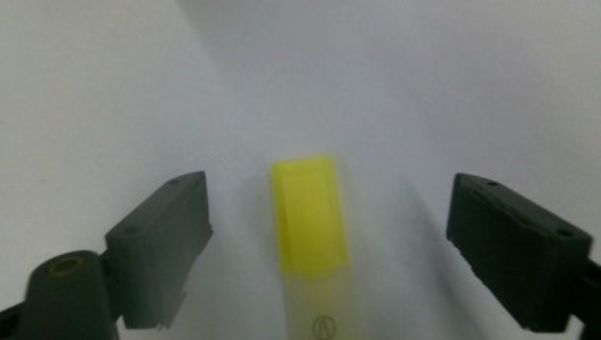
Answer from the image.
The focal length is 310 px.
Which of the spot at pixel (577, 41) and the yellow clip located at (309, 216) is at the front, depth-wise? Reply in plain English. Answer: Of the spot at pixel (577, 41) and the yellow clip located at (309, 216), the lower depth value goes to the yellow clip located at (309, 216).
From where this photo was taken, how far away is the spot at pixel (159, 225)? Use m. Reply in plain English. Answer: From the lens, the spot at pixel (159, 225) is about 0.068 m away.
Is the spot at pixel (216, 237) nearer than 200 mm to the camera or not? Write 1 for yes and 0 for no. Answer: 1
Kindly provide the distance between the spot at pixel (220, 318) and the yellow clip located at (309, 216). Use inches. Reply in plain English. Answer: distance from the spot at pixel (220, 318) to the yellow clip located at (309, 216) is roughly 2.0 in
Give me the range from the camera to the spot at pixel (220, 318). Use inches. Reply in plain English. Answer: Along the camera's viewing axis, the spot at pixel (220, 318) is 4.4 in out.
